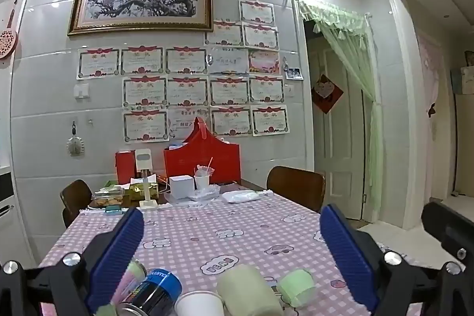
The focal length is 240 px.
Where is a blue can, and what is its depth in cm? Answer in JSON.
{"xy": [146, 308], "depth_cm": 26.4}
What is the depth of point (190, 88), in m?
1.48
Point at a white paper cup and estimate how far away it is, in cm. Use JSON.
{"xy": [199, 309], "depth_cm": 26.7}
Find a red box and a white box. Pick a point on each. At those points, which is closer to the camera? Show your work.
Red box: at (203, 146), depth ≈ 129.1 cm
White box: at (181, 185), depth ≈ 105.7 cm
Compare the depths: 105.7 < 129.1
Answer: white box
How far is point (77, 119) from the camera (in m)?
1.26
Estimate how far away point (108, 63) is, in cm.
130.3
